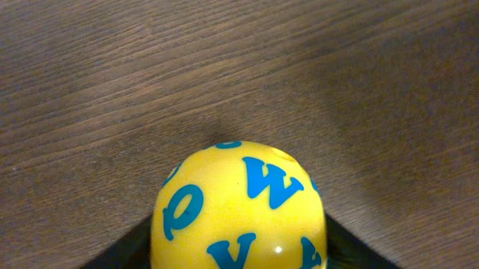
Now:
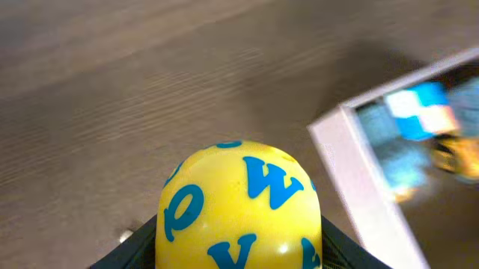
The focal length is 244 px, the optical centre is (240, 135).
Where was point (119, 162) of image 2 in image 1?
[31, 220]
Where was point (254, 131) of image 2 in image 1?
[341, 162]
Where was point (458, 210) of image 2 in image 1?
out of view
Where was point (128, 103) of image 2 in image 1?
[60, 91]
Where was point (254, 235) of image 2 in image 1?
moved
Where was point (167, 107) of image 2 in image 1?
[139, 100]
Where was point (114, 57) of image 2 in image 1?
out of view
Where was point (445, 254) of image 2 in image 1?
out of view
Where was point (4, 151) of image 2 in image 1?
out of view
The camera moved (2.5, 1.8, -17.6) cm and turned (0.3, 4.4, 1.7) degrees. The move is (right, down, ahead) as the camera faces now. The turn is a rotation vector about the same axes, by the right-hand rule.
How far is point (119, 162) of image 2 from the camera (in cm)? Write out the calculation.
Same point in image 1: (31, 220)
Lens distortion: small
Corrected for the turn = (31, 220) rotated by (-0.3, -4.4, -1.7) degrees = (-1, 235)
Disparity in x = -1 - 119 = -120 px
Pixels from centre = -1 - 240 = -241 px
Depth = (focal length * move right - pixels from centre * move ahead) / disparity = (244 * 2.5 - (-241) * (-17.6)) / (-120) = (610 - 4241.6) / (-120) = -3631.6 / (-120) = 30.3 cm
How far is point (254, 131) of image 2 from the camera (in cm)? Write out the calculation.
Same point in image 1: (341, 162)
Lens distortion: small
Corrected for the turn = (341, 162) rotated by (-0.3, -4.4, -1.7) degrees = (320, 160)
Disparity in x = 320 - 254 = 66 px
Pixels from centre = 320 - 240 = 80 px
Depth = (focal length * move right - pixels from centre * move ahead) / disparity = (244 * 2.5 - 80 * (-17.6)) / 66 = (610 - (-1408)) / 66 = 2018 / 66 = 30.6 cm
